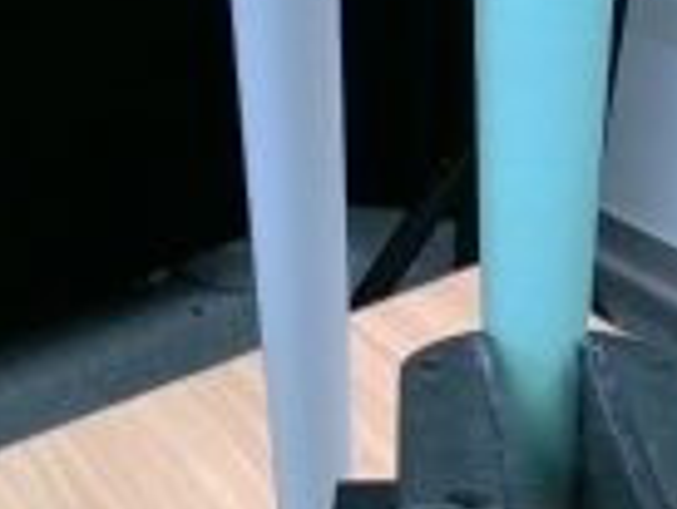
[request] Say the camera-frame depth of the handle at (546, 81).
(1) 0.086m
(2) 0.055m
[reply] (1)
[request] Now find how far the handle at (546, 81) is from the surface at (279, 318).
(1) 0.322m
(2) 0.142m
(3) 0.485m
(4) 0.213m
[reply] (2)
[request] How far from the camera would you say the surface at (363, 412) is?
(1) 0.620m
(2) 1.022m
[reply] (1)
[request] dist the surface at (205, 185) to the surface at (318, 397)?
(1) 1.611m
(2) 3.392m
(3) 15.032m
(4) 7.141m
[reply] (1)
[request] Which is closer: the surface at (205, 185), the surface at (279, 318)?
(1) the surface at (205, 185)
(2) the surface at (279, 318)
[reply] (2)
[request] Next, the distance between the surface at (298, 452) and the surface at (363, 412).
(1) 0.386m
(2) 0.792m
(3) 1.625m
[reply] (1)
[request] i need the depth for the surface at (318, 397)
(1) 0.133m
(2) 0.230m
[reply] (2)
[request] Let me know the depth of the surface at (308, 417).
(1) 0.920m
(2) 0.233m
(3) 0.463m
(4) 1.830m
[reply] (2)
